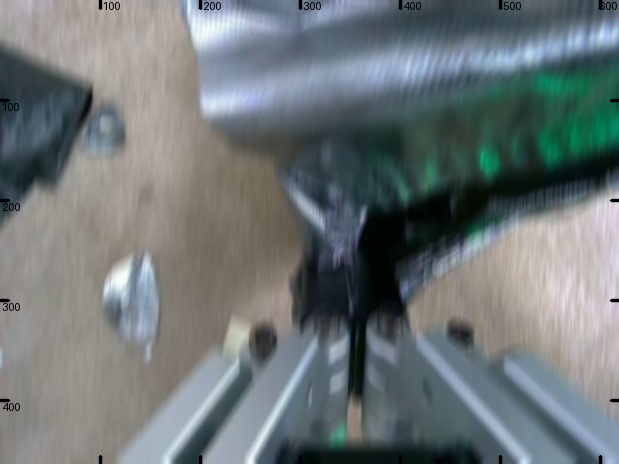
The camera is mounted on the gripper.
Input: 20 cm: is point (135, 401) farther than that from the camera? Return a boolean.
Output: True
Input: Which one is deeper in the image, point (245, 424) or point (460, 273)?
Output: point (460, 273)
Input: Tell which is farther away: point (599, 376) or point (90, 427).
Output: point (599, 376)
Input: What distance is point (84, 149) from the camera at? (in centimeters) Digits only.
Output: 31.9
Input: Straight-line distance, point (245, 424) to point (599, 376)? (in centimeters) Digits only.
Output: 39.7
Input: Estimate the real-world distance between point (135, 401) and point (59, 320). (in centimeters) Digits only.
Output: 8.9
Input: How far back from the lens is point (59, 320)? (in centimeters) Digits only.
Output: 28.0
